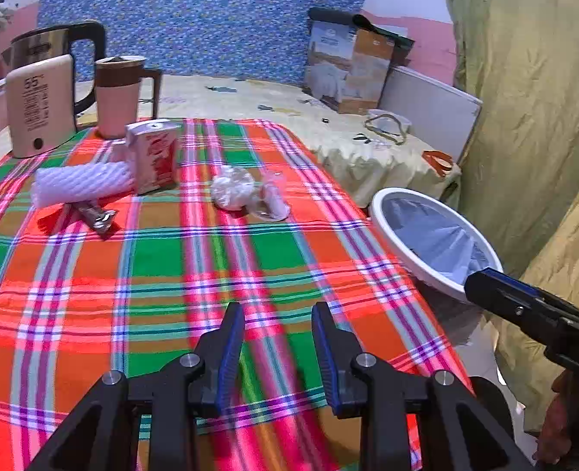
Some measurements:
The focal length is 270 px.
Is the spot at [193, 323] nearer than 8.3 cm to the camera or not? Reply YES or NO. NO
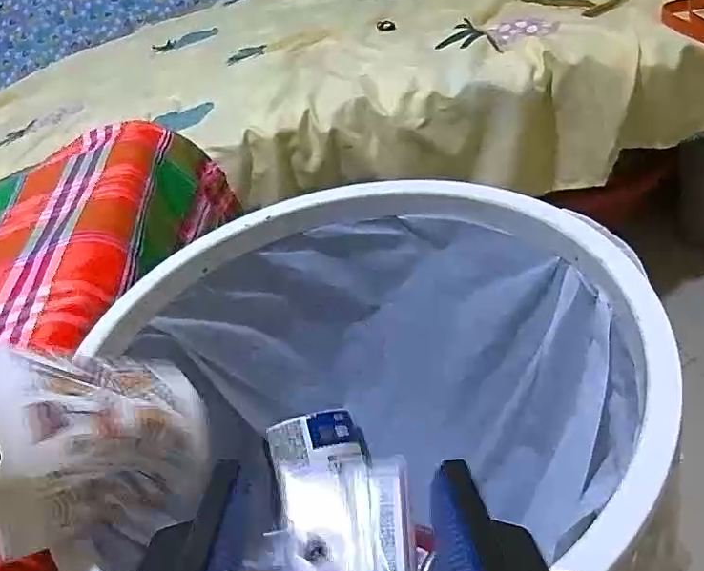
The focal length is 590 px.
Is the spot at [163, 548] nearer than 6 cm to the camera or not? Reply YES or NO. NO
